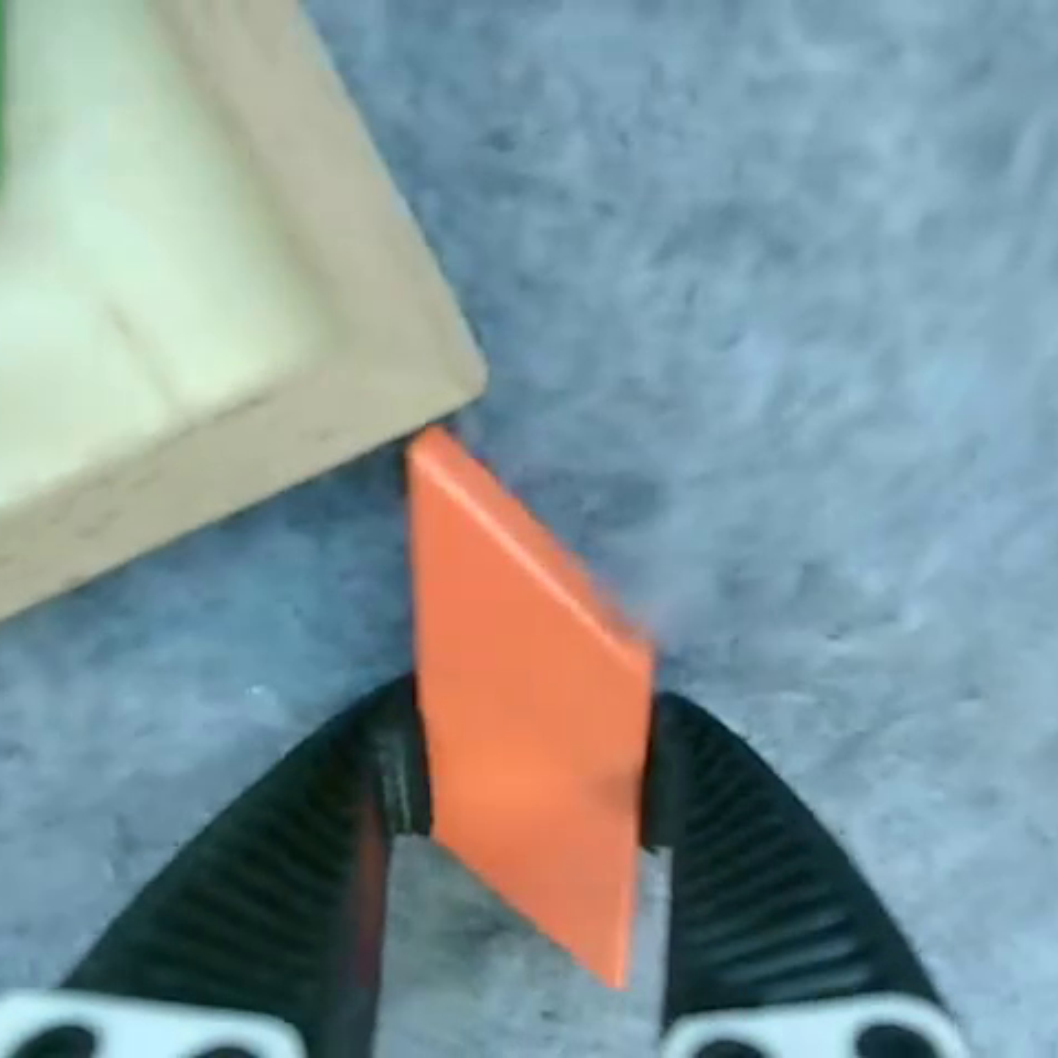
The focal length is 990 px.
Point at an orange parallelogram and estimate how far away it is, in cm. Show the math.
Pixel: (534, 677)
Edges: (421, 712), (648, 702)
Apparent span = √((648 − 421)² + (712 − 702)²) = 227 px
Real span ≈ 2.5 cm
Depth = focal length × real span / apparent span = 990 × 2.5 / 227 = 10.9 cm
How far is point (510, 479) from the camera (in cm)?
10.7
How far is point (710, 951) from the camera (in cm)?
8.5
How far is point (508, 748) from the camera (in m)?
0.110
